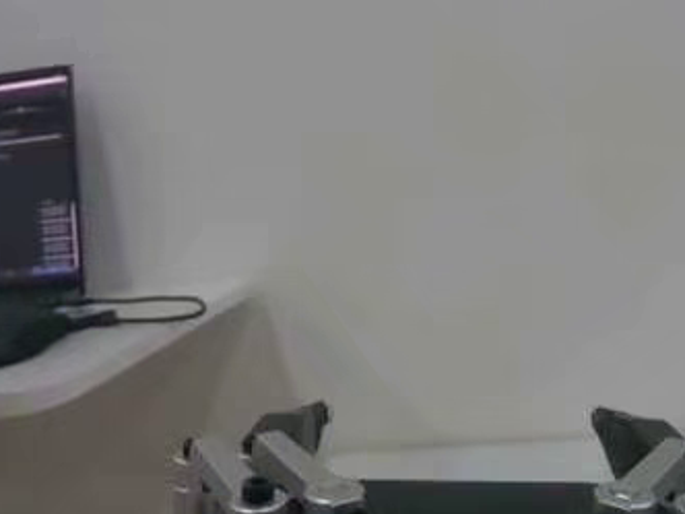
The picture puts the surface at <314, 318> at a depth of 772 mm.
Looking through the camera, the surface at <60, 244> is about 779 mm away.
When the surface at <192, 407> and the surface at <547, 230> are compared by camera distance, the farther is the surface at <192, 407>.
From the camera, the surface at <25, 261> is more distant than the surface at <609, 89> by 125 mm.
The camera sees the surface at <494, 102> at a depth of 693 mm.
